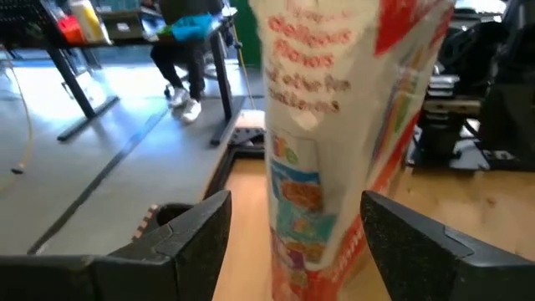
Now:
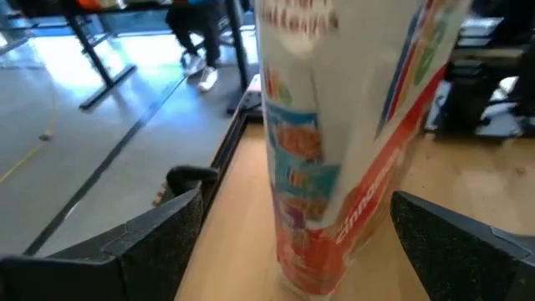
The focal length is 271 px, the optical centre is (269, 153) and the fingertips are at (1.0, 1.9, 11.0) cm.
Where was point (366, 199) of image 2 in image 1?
[358, 237]
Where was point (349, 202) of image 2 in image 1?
[343, 243]
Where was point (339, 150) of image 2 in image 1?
[337, 201]
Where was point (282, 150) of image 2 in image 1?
[286, 201]
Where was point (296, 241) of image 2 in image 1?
[294, 281]
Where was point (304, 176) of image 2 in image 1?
[306, 224]
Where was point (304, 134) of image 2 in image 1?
[307, 189]
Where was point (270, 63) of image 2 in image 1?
[279, 131]
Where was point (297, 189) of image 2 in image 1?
[298, 234]
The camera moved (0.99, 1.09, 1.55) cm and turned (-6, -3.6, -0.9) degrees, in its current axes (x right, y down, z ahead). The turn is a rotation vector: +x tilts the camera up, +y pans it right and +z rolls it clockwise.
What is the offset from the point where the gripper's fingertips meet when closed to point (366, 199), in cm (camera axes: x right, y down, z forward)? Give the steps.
In image 1: (358, 237)
Lens distortion: small
Corrected for the turn = (358, 237) rotated by (6, 3.6, 0.9) degrees = (373, 210)
Shift in y = 210 - 199 = 11 px
Pixels from centre = 210 - 153 = 57 px
Depth = (focal length * move down - pixels from centre * move ahead) / shift = (271 * 1.09 - 57 * 1.55) / 11 = (295.39 - 88.35) / 11 = 207.04 / 11 = 18.8 cm
Right of the camera = (x - centre x) * depth / focal length = (366 - 269) * 18.8 / 271 = 6.7 cm
Down from the camera = (y - centre y) * depth / focal length = (199 - 153) * 18.8 / 271 = 3.2 cm
From the fingertips = (right, down, depth) - fingertips = (6.7, 3.2, 18.8) - (1.0, 1.9, 11.0) = (5.7, 1.3, 7.8) cm
Would closing now pinch that exact spot? no
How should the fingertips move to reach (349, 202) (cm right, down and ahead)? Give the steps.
In image 1: (343, 243)
Lens distortion: small
Corrected for the turn = (343, 243) rotated by (6, 3.6, 0.9) degrees = (358, 215)
Shift in y = 215 - 202 = 13 px
Pixels from centre = 215 - 153 = 62 px
Depth = (focal length * move down - pixels from centre * move ahead) / shift = (271 * 1.09 - 62 * 1.55) / 13 = (295.39 - 96.1) / 13 = 199.29 / 13 = 15.3 cm
Right of the camera = (x - centre x) * depth / focal length = (349 - 269) * 15.3 / 271 = 4.5 cm
Down from the camera = (y - centre y) * depth / focal length = (202 - 153) * 15.3 / 271 = 2.8 cm
From the fingertips = (right, down, depth) - fingertips = (4.5, 2.8, 15.3) - (1.0, 1.9, 11.0) = (3.5, 0.9, 4.3) cm
Would closing now pinch that exact spot? no
